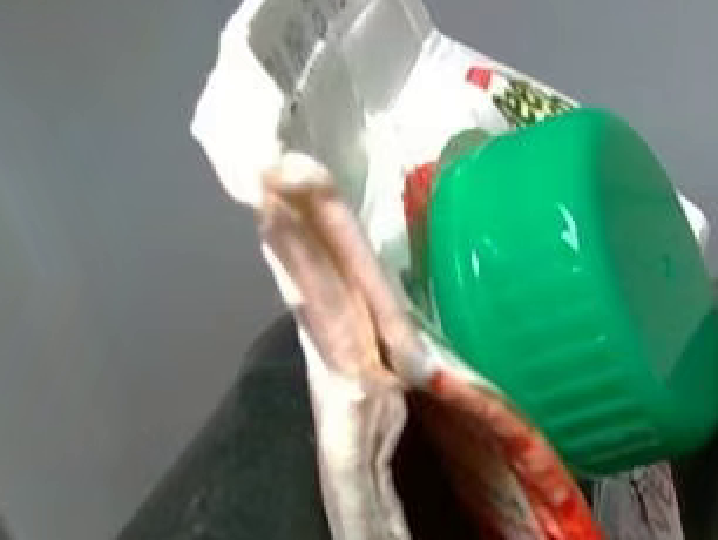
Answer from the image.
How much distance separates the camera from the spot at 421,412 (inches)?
2.6 in
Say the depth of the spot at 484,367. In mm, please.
68 mm
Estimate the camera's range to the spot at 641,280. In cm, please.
6.8 cm
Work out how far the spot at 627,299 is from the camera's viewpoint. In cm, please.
6.5 cm
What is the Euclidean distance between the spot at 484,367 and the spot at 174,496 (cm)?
2.3 cm
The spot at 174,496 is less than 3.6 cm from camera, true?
no
